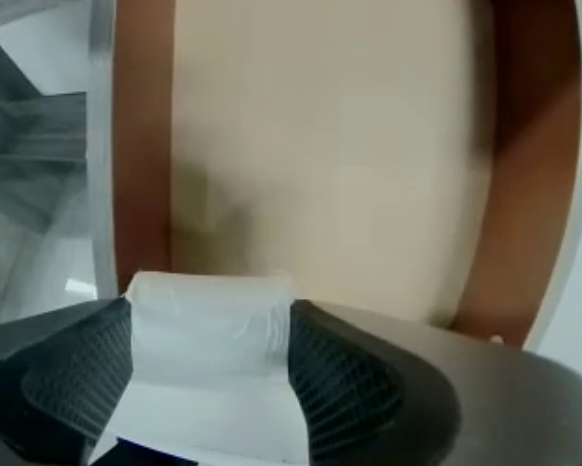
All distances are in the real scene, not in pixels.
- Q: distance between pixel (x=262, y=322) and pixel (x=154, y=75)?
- 11.4 centimetres
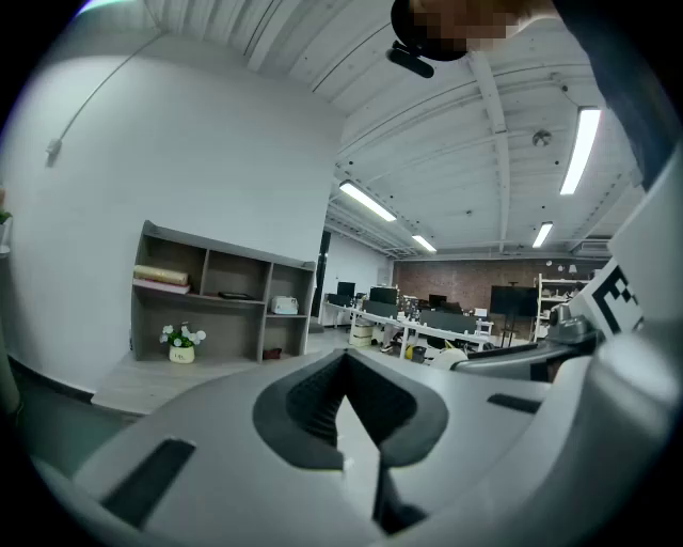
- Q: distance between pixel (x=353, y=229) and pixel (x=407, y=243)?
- 172.4 centimetres
